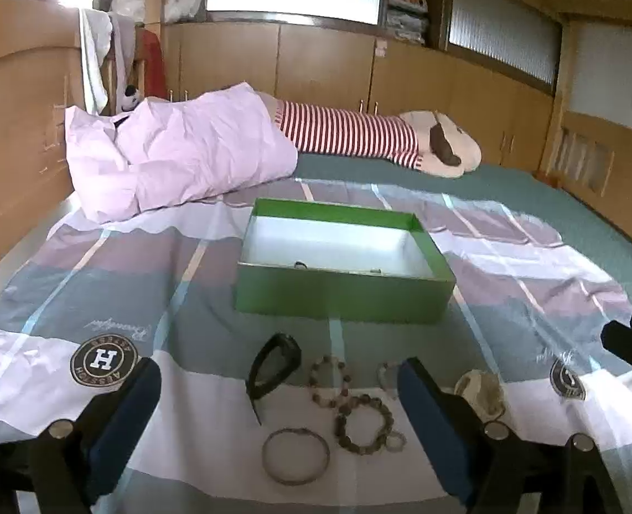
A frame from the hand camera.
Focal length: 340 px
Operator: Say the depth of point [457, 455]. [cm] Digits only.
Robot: 7.1
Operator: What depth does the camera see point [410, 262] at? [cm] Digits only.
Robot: 55.5
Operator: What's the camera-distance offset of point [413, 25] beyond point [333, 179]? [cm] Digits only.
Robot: 44.5
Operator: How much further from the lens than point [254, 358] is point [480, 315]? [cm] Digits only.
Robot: 11.5
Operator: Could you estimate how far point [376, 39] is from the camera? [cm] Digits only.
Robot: 116.8
